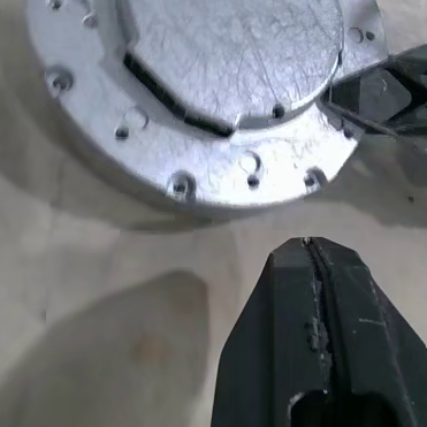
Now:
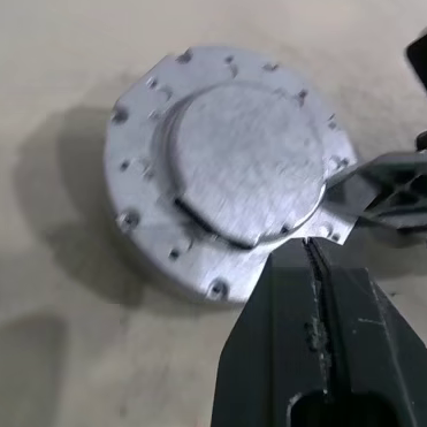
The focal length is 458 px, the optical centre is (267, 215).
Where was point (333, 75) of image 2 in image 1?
out of view
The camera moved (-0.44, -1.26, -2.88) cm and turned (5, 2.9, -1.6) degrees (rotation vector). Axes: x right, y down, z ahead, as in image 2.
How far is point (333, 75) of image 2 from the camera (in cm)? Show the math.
Same point in image 1: out of view, so can't triangulate
Depth by eye ≈ 31.1 cm
